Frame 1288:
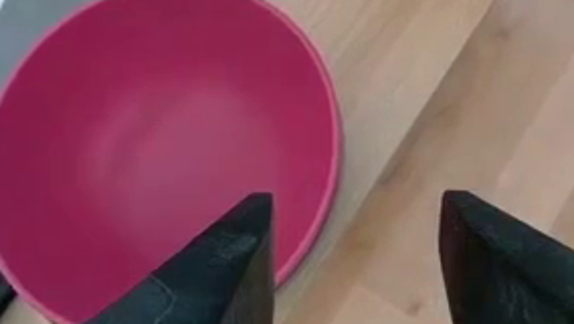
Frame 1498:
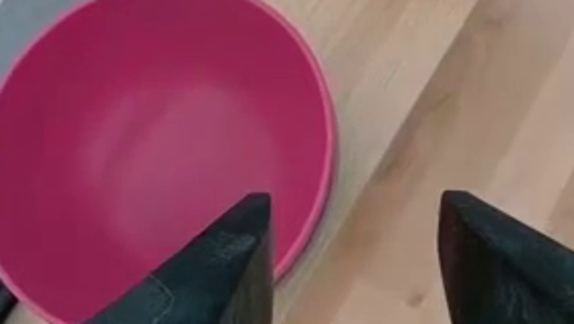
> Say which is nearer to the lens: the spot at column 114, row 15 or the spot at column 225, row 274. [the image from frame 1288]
I'd say the spot at column 225, row 274.
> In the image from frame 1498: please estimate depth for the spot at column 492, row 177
Looks like 471mm.
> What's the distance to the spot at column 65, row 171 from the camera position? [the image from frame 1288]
It's roughly 299mm from the lens.
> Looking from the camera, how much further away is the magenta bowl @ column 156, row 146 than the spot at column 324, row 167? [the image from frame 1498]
That's about 63mm.
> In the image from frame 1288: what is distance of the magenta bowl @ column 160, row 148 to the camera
Depth: 310mm.
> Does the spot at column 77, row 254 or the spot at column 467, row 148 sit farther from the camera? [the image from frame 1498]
The spot at column 467, row 148, it's more distant.
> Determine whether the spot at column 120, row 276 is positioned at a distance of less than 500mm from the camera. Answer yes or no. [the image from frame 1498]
yes
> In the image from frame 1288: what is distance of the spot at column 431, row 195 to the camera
About 478mm.
